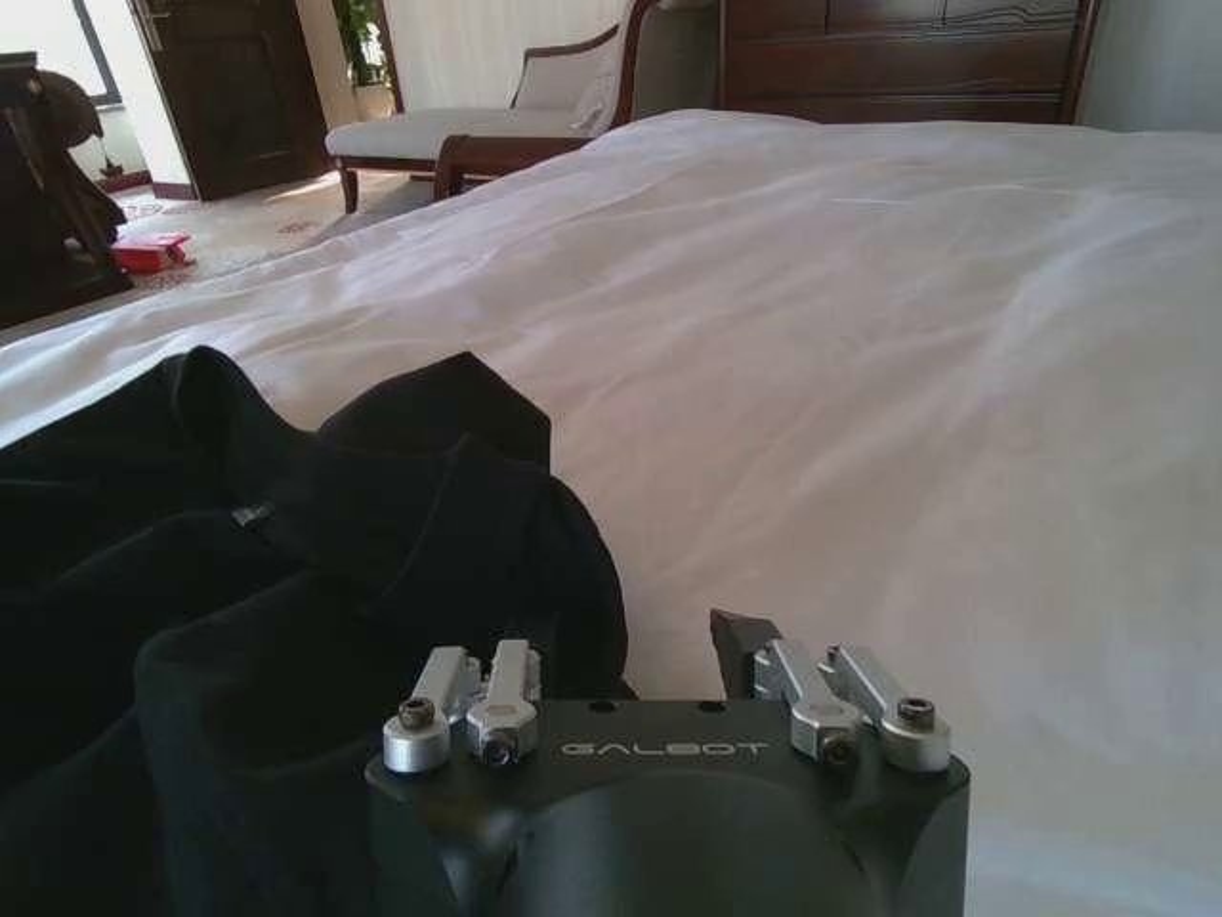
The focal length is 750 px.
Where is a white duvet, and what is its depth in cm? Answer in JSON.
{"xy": [875, 383], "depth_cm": 39.0}
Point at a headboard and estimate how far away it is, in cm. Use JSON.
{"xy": [829, 62], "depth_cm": 238.0}
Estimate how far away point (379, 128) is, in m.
3.35
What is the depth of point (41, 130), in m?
2.64
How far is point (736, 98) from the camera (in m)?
2.58
